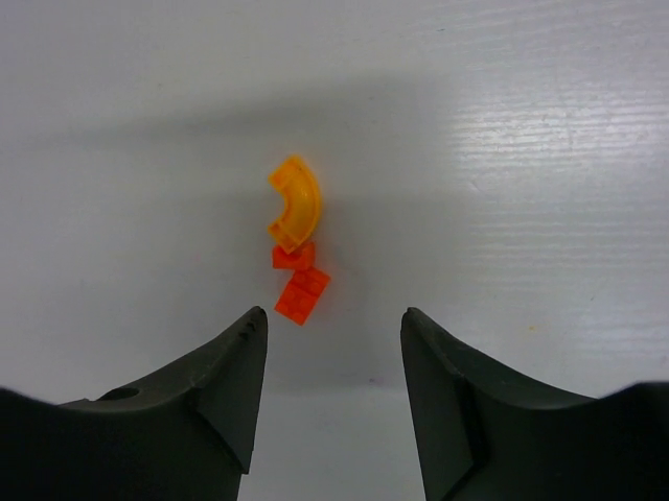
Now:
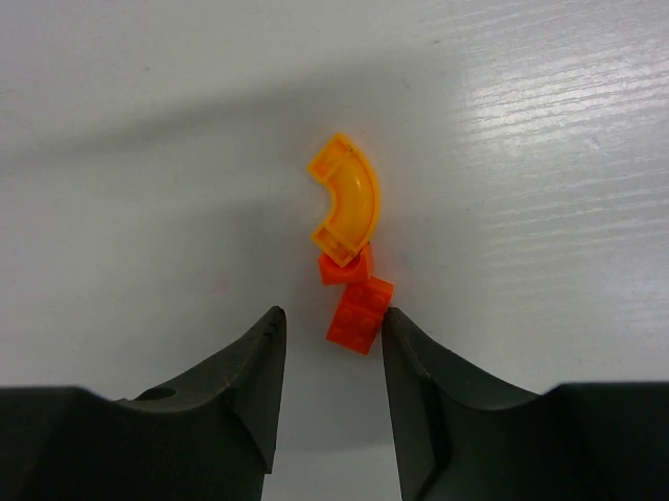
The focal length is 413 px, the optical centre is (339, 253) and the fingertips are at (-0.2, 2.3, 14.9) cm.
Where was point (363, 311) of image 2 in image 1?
[302, 292]
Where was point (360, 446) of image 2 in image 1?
[294, 395]
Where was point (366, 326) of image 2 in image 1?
[304, 304]
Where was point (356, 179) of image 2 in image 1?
[303, 191]
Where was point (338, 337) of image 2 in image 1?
[282, 310]
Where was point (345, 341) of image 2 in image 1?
[288, 314]
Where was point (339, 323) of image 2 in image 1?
[284, 299]
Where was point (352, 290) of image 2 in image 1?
[296, 276]
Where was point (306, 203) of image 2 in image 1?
[266, 202]
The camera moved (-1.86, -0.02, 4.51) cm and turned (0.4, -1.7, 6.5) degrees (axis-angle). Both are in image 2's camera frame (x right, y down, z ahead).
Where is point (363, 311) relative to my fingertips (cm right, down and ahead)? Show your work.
In image 1: (302, 292)
Lens distortion: small
Corrected for the turn = (302, 292) rotated by (-0.4, 1.7, -6.5) degrees = (319, 298)
Parallax in x = 319 − 363 = -44 px
Pixels from centre = 319 − 339 = -20 px
Depth = (focal length × move right − pixels from centre × move ahead) / parallax = (413 × (-1.86) − (-20) × 4.51) / (-44) = (-768.18 − (-90.2)) / (-44) = -677.98 / (-44) = 15.4 cm
Right of the camera = (x − centre x) × depth / focal length = (363 − 339) × 15.4 / 413 = 0.9 cm
Down from the camera = (y − centre y) × depth / focal length = (311 − 253) × 15.4 / 413 = 2.2 cm
Offset = (right, down, depth) − fingertips = (0.9, 2.2, 15.4) − (-0.2, 2.3, 14.9) = (1.1, -0.1, 0.5) cm
Is that point where the fingertips would close? yes
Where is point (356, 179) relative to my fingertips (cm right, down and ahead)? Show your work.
In image 1: (303, 191)
Lens distortion: small
Corrected for the turn = (303, 191) rotated by (-0.4, 1.7, -6.5) degrees = (309, 198)
Parallax in x = 309 − 356 = -47 px
Pixels from centre = 309 − 339 = -30 px
Depth = (focal length × move right − pixels from centre × move ahead) / parallax = (413 × (-1.86) − (-30) × 4.51) / (-47) = (-768.18 − (-135.3)) / (-47) = -632.88 / (-47) = 13.5 cm
Right of the camera = (x − centre x) × depth / focal length = (356 − 339) × 13.5 / 413 = 0.6 cm
Down from the camera = (y − centre y) × depth / focal length = (179 − 253) × 13.5 / 413 = -2.4 cm
Offset = (right, down, depth) − fingertips = (0.6, -2.4, 13.5) − (-0.2, 2.3, 14.9) = (0.8, -4.7, -1.4) cm
Is that point where the fingertips would close? no
